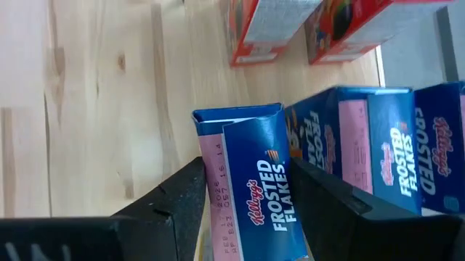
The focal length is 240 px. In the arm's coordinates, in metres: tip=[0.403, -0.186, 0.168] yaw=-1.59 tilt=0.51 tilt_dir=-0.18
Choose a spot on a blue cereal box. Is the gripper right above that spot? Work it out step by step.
Blue cereal box: at (257, 234)
Where the gripper would land: (254, 169)
Gap right in the picture ~ -0.001 m
Gap up in the picture ~ -0.026 m
Picture right, in the arm's axes = (cos(yaw), sin(yaw)) = (cos(-1.59), sin(-1.59)) = (-0.019, -1.000)
Picture up, in the arm's axes = (-sin(yaw), cos(yaw)) = (1.000, -0.019)
Move = gap right * picture right + gap up * picture up = -0.001 * (-0.019, -1.000) + (-0.026) * (1.000, -0.019) = (-0.026, 0.001) m
New position = tip + move = (0.403, -0.186) + (-0.026, 0.001) = (0.377, -0.185) m
Length of the move = sqrt((-0.026)**2 + 0.001**2) = 0.026 m
Lined up (within 0.02 m)? 0.026 >= 0.02, so no
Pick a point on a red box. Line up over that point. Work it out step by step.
Red box: at (264, 22)
Where the gripper would land: (254, 169)
Gap right in the picture ~ 0.010 m
Gap up in the picture ~ 0.087 m
Picture right, in the arm's axes = (cos(yaw), sin(yaw)) = (cos(-1.59), sin(-1.59)) = (-0.019, -1.000)
Picture up, in the arm's axes = (-sin(yaw), cos(yaw)) = (1.000, -0.019)
Move = gap right * picture right + gap up * picture up = 0.010 * (-0.019, -1.000) + 0.087 * (1.000, -0.019) = (0.087, -0.012) m
New position = tip + move = (0.403, -0.186) + (0.087, -0.012) = (0.490, -0.198) m
Length of the move = sqrt(0.087**2 + (-0.012)**2) = 0.088 m
Lined up already (within 0.02 m)? 0.088 >= 0.02, so no
